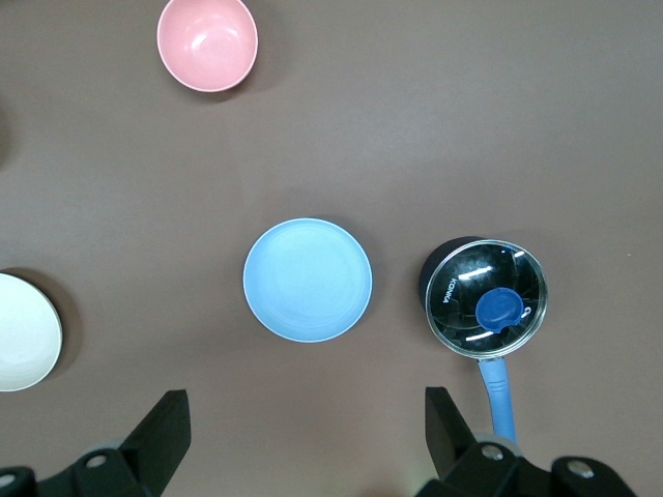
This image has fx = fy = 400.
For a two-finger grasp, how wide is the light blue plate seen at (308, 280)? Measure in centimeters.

Best guess: 20.1 centimeters.

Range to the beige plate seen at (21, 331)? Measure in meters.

The depth is 0.640 meters.

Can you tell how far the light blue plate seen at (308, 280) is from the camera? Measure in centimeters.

The depth is 64.2 centimeters.

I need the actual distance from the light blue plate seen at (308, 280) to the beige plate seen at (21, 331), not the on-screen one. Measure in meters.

Roughly 0.471 meters.

